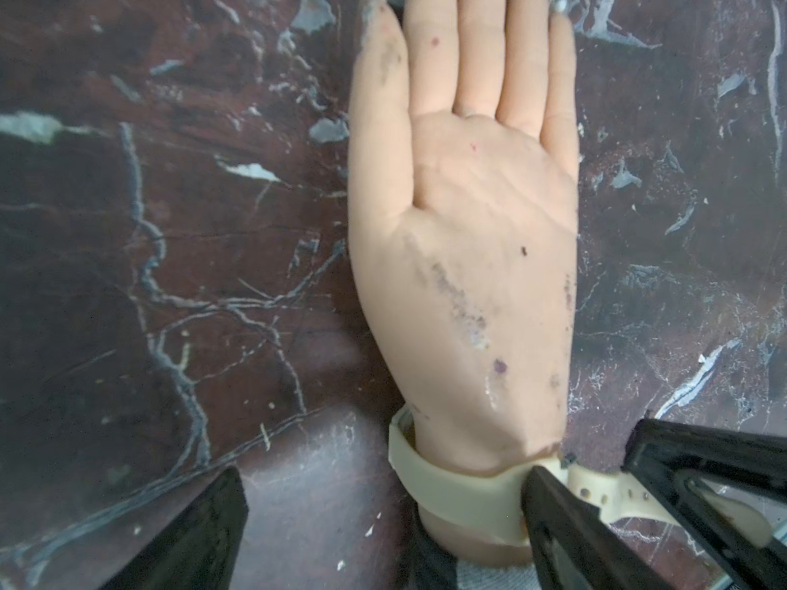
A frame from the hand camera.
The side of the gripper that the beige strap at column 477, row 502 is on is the right.
